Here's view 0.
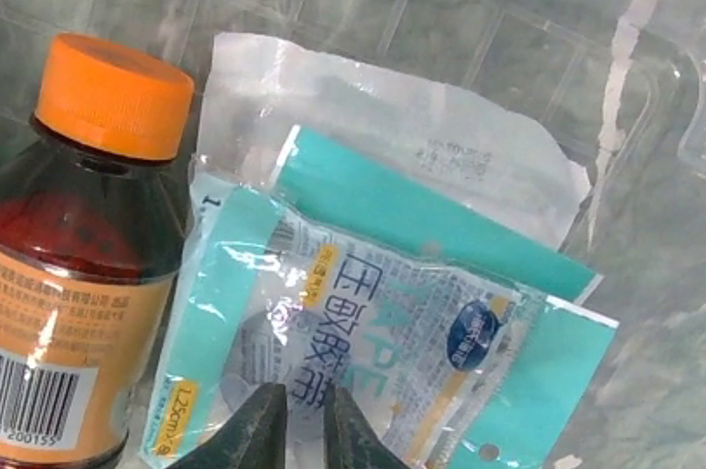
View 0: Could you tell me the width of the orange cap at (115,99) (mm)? 27 millimetres
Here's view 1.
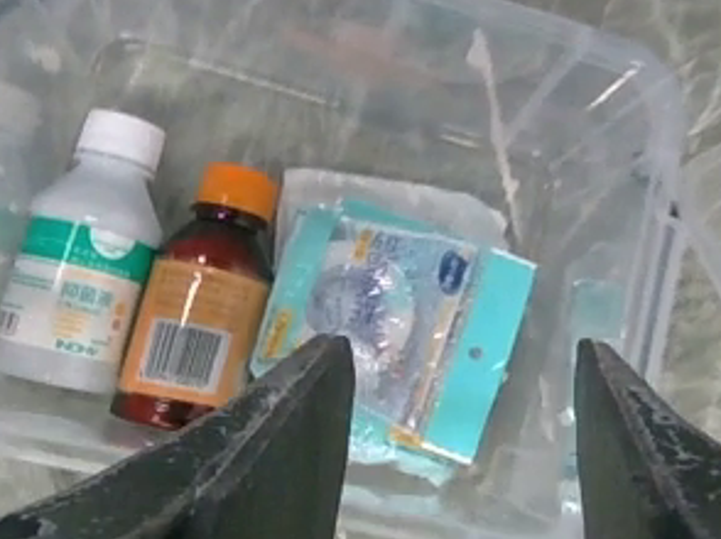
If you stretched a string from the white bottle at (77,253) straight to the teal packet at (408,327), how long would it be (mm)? 119 millimetres
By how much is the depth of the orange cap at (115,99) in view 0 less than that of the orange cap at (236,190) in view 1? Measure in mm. 229 millimetres
